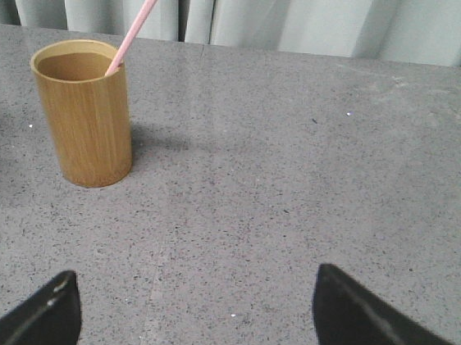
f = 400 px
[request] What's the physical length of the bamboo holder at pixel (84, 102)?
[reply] 5.8 inches
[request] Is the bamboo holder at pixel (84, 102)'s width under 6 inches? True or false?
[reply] true
